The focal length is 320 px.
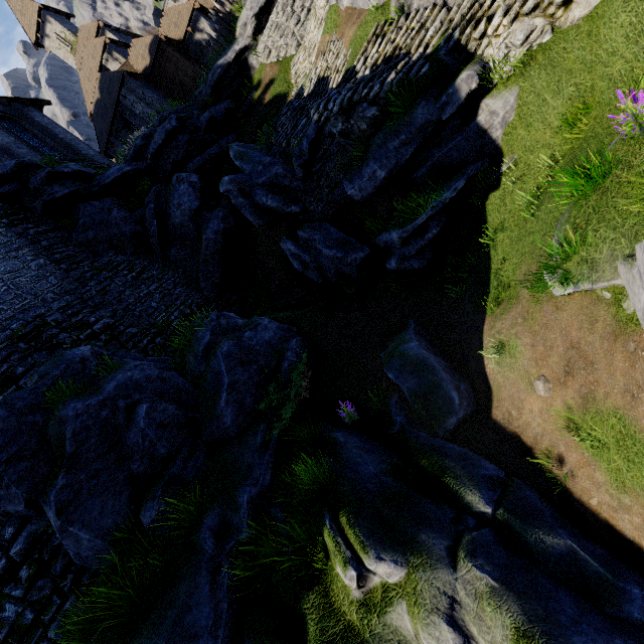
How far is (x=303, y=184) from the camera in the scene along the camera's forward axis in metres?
13.0

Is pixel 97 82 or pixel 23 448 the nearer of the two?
pixel 23 448

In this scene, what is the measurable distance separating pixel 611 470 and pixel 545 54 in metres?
7.61

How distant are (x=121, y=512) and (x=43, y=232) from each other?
45.2 feet

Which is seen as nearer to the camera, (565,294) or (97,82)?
(565,294)

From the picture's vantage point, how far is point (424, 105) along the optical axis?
309 inches

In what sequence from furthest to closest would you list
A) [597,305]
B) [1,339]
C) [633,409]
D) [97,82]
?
1. [97,82]
2. [1,339]
3. [597,305]
4. [633,409]

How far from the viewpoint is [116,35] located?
3062 centimetres

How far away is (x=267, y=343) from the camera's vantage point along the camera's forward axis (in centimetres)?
1008

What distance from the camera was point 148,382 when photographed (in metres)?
8.60

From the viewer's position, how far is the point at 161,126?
17719 mm

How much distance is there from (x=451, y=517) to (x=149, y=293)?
48.8 ft

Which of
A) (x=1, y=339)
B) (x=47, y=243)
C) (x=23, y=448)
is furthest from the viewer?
(x=47, y=243)

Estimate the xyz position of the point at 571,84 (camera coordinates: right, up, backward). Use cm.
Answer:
(474, 453, -613)

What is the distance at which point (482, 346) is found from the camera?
7285 millimetres

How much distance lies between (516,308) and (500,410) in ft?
7.12

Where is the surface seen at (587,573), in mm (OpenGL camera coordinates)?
(3458, -3274, -4199)

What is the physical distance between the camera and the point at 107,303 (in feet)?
44.7

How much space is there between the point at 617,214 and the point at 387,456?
215 inches

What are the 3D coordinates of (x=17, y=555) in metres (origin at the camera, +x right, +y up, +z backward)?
(-6.98, -5.37, -7.39)

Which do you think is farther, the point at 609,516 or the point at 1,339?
the point at 1,339

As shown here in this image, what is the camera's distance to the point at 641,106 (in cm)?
434

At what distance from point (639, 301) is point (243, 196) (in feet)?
45.6
